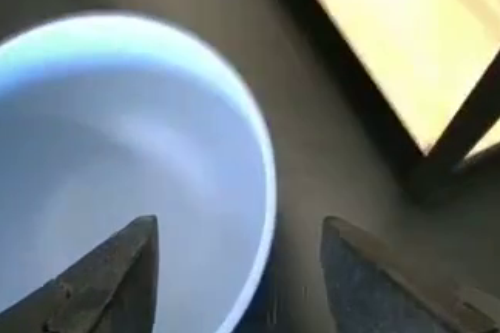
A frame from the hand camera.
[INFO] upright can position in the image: Not found.
[INFO] periwinkle bowl position in the image: column 68, row 168
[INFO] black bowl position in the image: No black bowl in this image.
